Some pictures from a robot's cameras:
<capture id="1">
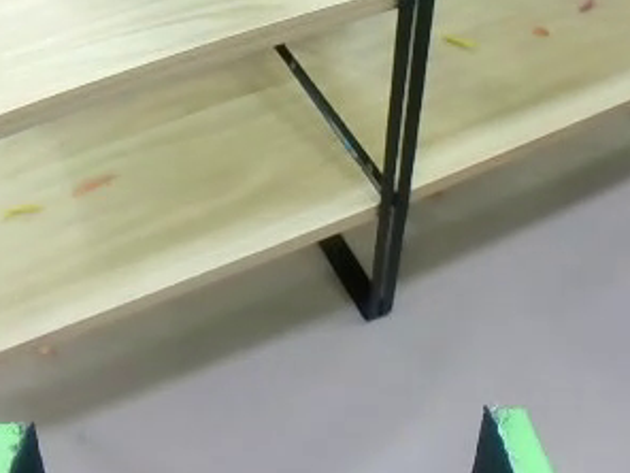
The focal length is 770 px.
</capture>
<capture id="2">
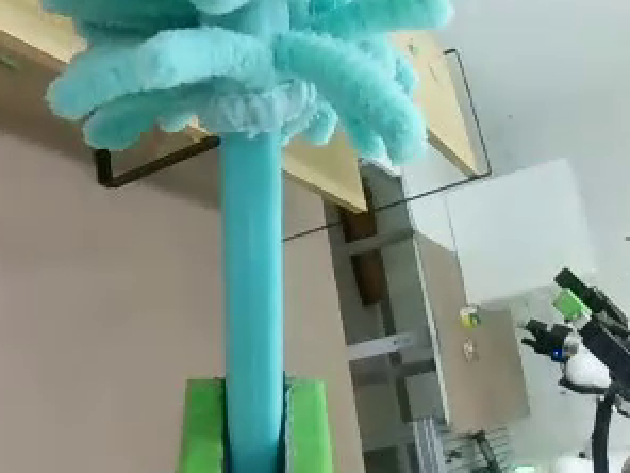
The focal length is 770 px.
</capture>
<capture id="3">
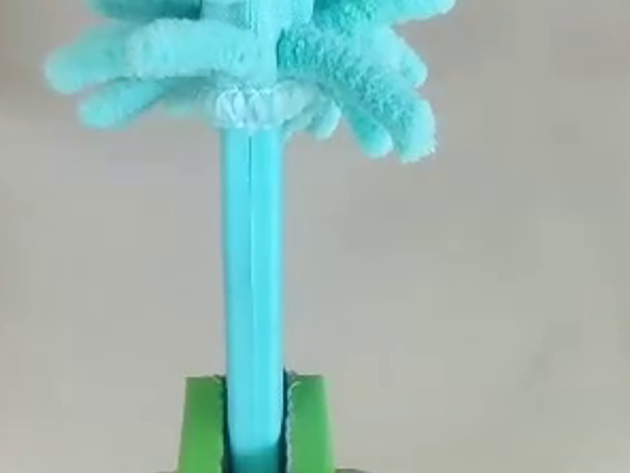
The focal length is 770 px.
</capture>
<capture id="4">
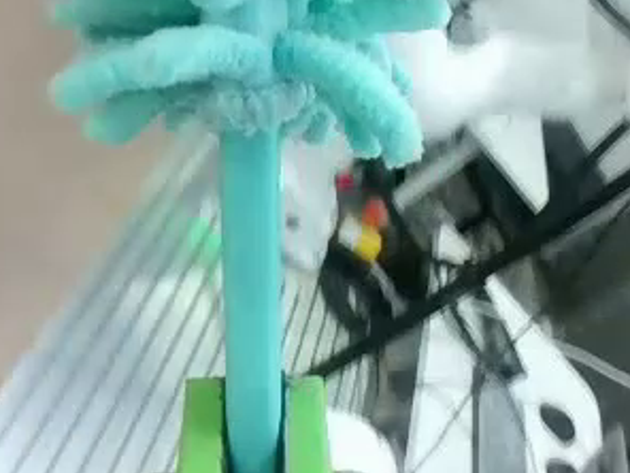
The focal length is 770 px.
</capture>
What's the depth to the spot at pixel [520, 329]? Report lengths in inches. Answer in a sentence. The camera is separated from the spot at pixel [520, 329] by 58.9 in.
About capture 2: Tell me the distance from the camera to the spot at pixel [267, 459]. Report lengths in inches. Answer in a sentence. From the lens, the spot at pixel [267, 459] is about 5.4 in away.
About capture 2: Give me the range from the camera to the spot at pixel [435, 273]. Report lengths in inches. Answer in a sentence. The distance from the camera to the spot at pixel [435, 273] is 91.4 in.
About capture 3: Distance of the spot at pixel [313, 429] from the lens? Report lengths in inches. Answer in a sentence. The camera is separated from the spot at pixel [313, 429] by 5.5 in.
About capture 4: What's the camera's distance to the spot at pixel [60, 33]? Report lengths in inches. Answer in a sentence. Relative to the camera, the spot at pixel [60, 33] sits at a depth of 34.0 in.
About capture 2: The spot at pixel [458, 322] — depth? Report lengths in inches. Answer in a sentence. The spot at pixel [458, 322] lies at roughly 94.1 in from the camera.
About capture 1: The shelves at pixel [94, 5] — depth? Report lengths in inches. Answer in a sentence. The z-distance from the camera to the shelves at pixel [94, 5] is 14.6 in.
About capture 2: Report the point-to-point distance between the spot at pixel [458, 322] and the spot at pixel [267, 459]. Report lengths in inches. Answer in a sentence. The spot at pixel [458, 322] and the spot at pixel [267, 459] are 90.9 in apart.
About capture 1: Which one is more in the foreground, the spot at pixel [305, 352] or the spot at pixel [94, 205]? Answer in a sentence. The nearer to the camera, of the spot at pixel [305, 352] and the spot at pixel [94, 205], is the spot at pixel [94, 205].
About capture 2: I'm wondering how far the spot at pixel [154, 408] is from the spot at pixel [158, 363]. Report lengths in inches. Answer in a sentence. The vector from the spot at pixel [158, 363] to the spot at pixel [154, 408] has a length of 2.2 in.
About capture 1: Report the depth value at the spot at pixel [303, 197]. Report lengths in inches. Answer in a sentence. The z-distance from the camera to the spot at pixel [303, 197] is 20.9 in.
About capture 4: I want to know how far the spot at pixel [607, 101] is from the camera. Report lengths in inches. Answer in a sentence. The depth of the spot at pixel [607, 101] is 41.4 in.
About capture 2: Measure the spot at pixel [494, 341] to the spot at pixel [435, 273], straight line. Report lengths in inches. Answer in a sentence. The Euclidean distance from the spot at pixel [494, 341] to the spot at pixel [435, 273] measures 21.7 in.
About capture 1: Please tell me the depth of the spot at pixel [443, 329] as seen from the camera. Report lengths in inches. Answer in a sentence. Relative to the camera, the spot at pixel [443, 329] sits at a depth of 25.8 in.
